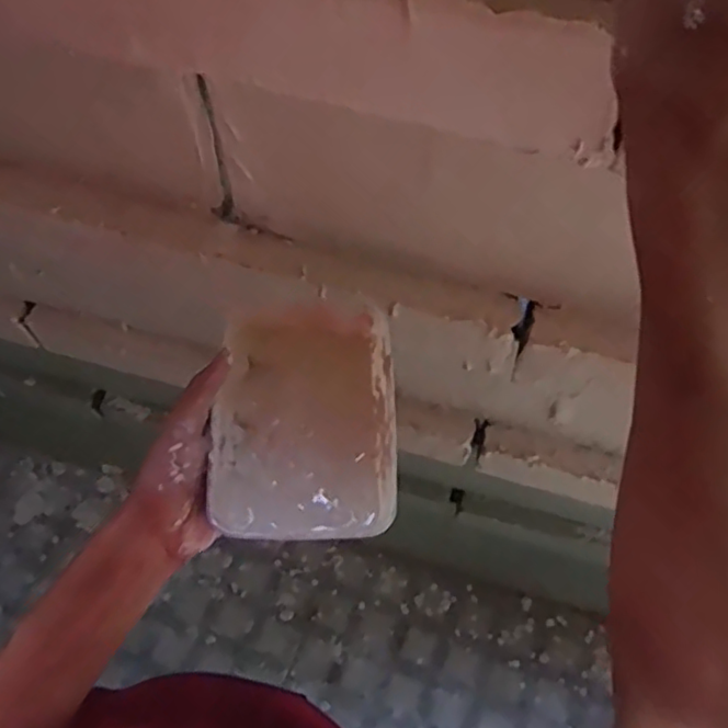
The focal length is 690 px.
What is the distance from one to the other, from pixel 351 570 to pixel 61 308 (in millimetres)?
912

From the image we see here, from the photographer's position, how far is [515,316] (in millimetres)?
599

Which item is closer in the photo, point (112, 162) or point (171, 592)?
point (112, 162)

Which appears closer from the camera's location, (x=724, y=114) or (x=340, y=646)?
(x=724, y=114)

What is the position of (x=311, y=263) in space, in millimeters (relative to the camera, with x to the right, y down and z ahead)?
(-47, -90, 618)

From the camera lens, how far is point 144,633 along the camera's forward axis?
146.3cm

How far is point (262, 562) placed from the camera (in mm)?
1519

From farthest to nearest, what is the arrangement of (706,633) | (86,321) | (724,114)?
(86,321)
(706,633)
(724,114)

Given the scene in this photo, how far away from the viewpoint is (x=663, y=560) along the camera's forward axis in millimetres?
305

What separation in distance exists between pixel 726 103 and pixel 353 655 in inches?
56.65

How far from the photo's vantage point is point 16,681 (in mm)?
399

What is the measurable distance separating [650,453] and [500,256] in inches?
12.11

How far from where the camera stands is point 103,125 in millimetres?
592

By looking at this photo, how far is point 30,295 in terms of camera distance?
879mm

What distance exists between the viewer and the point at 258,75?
43.4cm

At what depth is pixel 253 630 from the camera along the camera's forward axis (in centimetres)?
147.0

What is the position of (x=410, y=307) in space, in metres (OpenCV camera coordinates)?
(0.041, -0.050, 0.605)

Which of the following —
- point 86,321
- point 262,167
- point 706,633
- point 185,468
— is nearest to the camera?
point 706,633

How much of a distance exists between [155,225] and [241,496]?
314mm

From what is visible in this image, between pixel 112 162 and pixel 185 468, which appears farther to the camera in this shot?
pixel 112 162

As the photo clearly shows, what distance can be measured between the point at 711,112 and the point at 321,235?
0.40 metres

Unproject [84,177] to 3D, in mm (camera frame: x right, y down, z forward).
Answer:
(-249, -167, 615)

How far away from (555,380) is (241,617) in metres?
1.08
